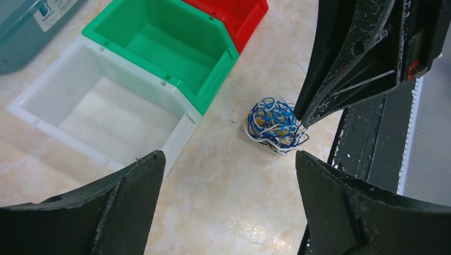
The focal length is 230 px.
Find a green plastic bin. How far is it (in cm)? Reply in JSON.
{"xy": [166, 36], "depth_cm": 39.0}
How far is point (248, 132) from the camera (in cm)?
34.1
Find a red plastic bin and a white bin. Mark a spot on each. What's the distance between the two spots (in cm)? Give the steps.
Red plastic bin: pixel (240, 13), depth: about 42.8 cm
White bin: pixel (100, 104), depth: about 33.8 cm
Offset across the image: about 27.7 cm
Depth offset = 42.8 - 33.8 = 9.0 cm
Distance = sqrt(offset across the image^2 + depth offset^2) = sqrt(27.7^2 + 9.0^2) = 29.1 cm
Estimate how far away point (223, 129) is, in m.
0.360
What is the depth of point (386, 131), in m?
0.401
